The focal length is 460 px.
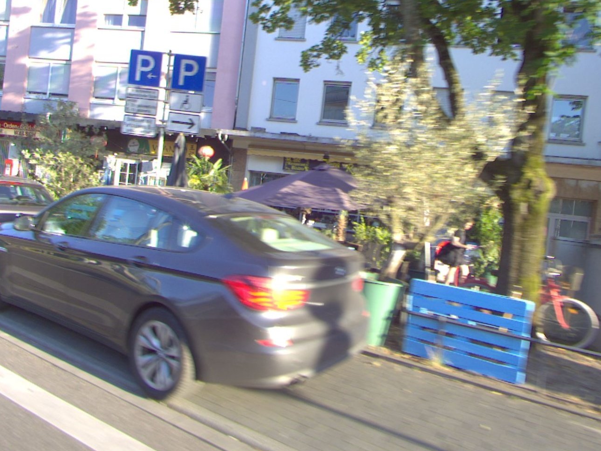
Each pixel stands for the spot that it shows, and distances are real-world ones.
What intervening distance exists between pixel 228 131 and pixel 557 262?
13.2 meters

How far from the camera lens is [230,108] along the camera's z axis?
1762 cm

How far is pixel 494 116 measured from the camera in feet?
14.1

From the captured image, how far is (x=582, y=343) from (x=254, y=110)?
13.6m

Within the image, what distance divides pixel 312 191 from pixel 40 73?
17.9 m

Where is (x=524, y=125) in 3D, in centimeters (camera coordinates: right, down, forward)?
(270, -116, 551)

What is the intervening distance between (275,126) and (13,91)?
11751mm

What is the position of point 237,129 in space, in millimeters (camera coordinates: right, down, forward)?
(-2368, -3470, 17401)

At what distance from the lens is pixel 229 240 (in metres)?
3.39

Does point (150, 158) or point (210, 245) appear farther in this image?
point (150, 158)

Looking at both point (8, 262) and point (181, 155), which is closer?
point (8, 262)

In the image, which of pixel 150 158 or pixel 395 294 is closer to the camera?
pixel 395 294

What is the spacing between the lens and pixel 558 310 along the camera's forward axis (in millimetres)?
5859

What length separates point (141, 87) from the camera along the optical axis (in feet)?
26.0

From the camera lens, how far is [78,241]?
4.22 m

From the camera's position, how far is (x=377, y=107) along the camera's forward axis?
491cm

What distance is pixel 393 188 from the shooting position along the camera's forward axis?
4.87 meters

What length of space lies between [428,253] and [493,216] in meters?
6.13

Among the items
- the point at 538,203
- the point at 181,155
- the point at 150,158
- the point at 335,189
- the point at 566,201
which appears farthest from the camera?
the point at 150,158

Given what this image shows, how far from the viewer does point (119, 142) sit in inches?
738

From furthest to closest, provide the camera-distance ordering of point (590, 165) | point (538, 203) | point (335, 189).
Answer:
point (590, 165) → point (335, 189) → point (538, 203)

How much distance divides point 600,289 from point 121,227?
20.1ft

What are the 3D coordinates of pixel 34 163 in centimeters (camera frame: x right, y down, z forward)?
(-499, -112, 874)
